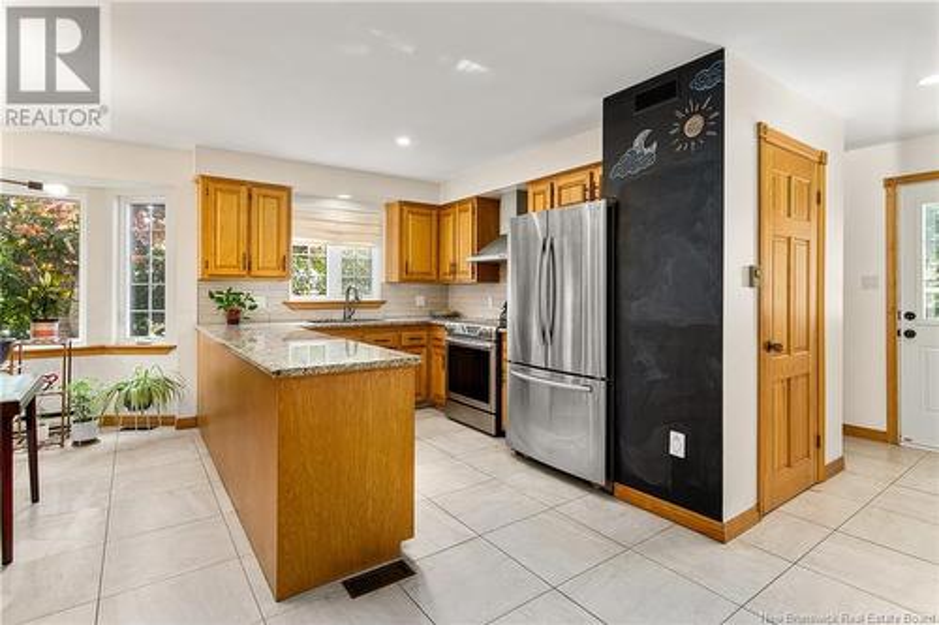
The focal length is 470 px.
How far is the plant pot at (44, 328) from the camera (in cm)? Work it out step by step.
Opposite edges: (30, 328), (58, 328)
Actual size: about 23.5 cm
Size in the image = 58 - 30 = 28 px
Depth = focal length * actual size / size in the image = 470 * 23.5 / 28 = 394.5 cm
